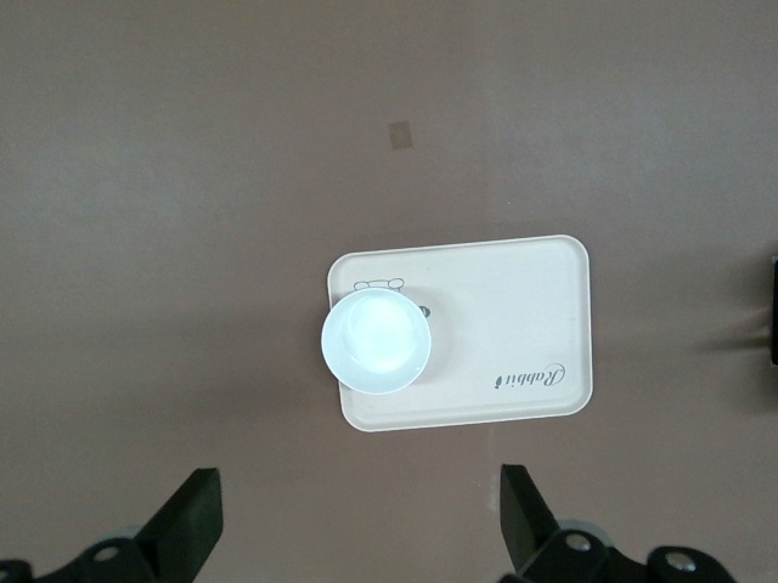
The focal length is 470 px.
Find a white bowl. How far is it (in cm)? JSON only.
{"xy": [377, 340], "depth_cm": 55.1}
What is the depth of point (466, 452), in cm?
58.9
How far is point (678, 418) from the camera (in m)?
0.580
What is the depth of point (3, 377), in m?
0.580
